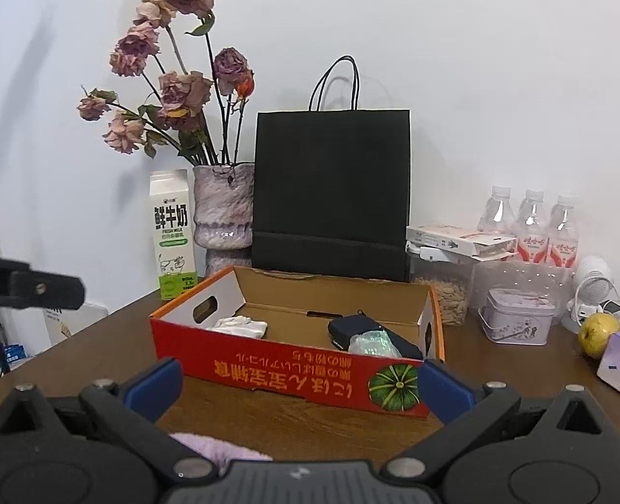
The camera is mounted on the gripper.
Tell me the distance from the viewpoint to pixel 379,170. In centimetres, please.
Roughly 51.0 cm.

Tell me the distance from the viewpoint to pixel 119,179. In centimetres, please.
Roughly 81.9 cm.

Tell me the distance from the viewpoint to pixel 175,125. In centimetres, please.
Roughly 51.8 cm.

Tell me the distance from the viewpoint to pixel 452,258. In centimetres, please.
Roughly 50.1 cm.

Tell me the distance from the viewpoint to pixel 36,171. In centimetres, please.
Roughly 93.6 cm.

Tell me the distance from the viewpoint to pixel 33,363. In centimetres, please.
Roughly 38.4 cm.

